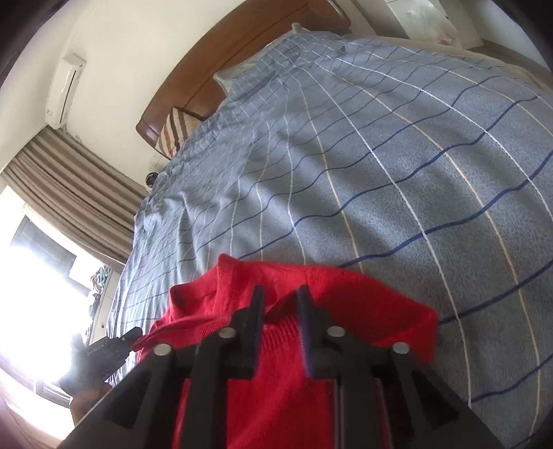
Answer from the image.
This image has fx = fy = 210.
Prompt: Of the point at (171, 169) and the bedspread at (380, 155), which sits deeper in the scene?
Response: The point at (171, 169).

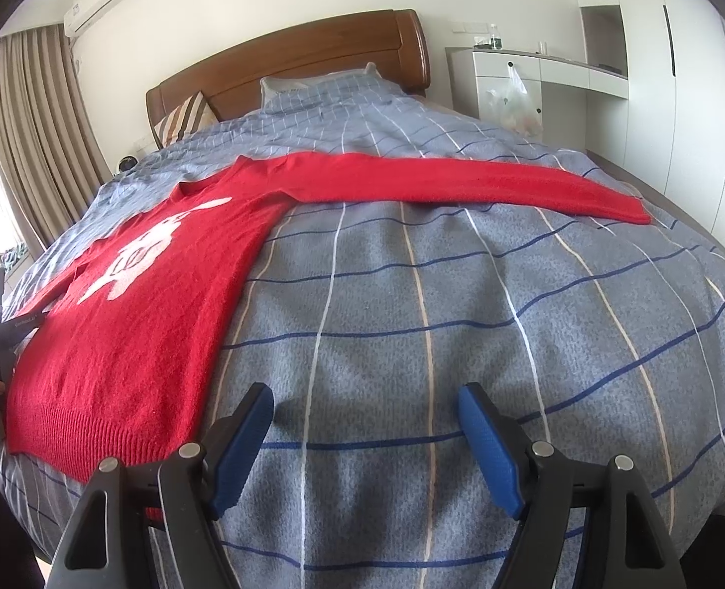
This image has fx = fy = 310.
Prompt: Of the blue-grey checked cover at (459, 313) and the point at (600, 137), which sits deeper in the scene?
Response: The point at (600, 137).

